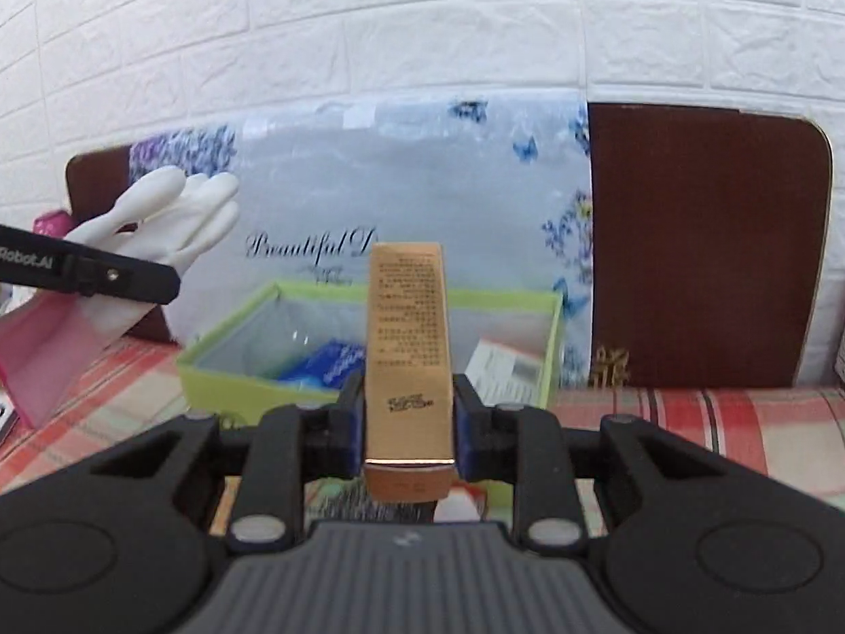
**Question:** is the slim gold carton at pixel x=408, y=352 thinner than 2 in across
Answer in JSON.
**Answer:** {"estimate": true}

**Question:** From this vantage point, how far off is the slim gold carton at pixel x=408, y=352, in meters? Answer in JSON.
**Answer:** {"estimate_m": 0.134}

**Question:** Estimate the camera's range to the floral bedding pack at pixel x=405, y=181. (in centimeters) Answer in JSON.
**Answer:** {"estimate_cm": 41.2}

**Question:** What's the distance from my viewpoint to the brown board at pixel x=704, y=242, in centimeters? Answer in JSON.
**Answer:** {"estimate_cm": 34.8}

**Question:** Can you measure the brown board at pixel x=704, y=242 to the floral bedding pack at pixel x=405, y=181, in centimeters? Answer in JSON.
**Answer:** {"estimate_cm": 24.9}

